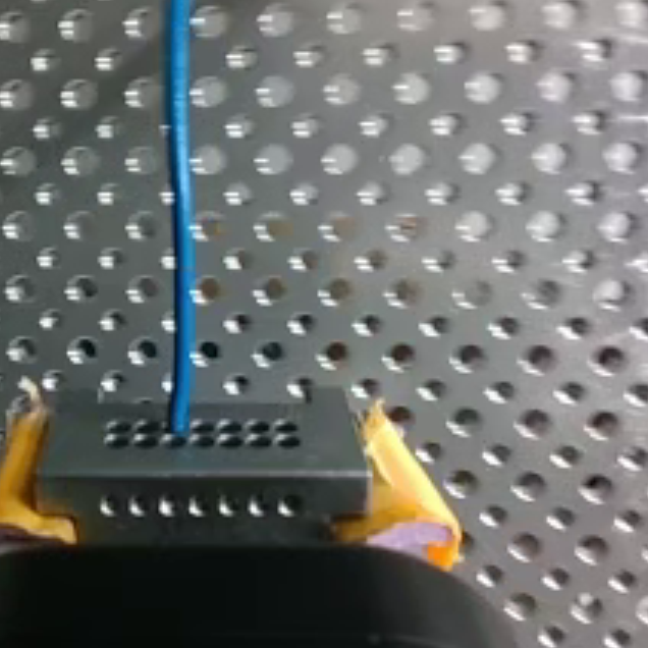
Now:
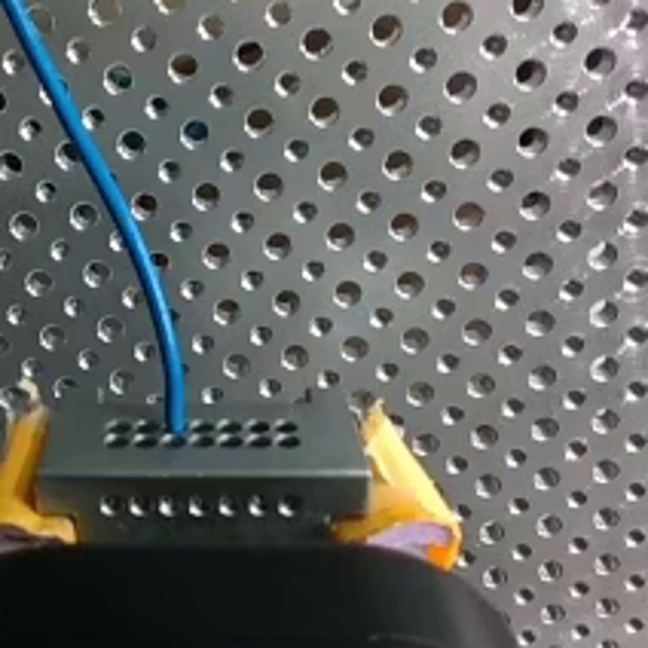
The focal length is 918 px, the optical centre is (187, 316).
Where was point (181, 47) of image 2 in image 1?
[268, 340]
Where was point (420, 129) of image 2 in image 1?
[482, 459]
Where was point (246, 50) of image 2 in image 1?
[327, 353]
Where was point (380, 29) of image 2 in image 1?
[457, 359]
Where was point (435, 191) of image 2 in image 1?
[489, 520]
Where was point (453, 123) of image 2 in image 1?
[516, 461]
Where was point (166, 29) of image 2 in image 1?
[257, 322]
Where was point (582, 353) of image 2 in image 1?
out of view
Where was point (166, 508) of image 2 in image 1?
moved
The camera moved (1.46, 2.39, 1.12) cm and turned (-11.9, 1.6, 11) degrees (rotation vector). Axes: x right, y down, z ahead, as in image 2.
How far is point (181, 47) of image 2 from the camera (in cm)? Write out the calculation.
Match in image 1: (268, 340)
Lens distortion: small
With the camera's turn undone = (268, 340) rotated by (11.9, -1.6, -11) degrees = (228, 135)
Disparity in y = 135 - 47 = 88 px
Pixels from centre = 135 - 316 = -181 px
Depth = (focal length * move down - pixels from centre * move ahead) / disparity = (918 * 2.39 - (-181) * 1.12) / 88 = (2194.02 - (-202.72)) / 88 = 2396.74 / 88 = 27.2 cm
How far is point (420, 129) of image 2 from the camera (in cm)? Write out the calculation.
Match in image 1: (482, 459)
Lens distortion: small
With the camera's turn undone = (482, 459) rotated by (11.9, -1.6, -11) degrees = (456, 212)
Disparity in y = 212 - 129 = 83 px
Pixels from centre = 212 - 316 = -104 px
Depth = (focal length * move down - pixels from centre * move ahead) / disparity = (918 * 2.39 - (-104) * 1.12) / 83 = (2194.02 - (-116.48)) / 83 = 2310.5 / 83 = 27.8 cm
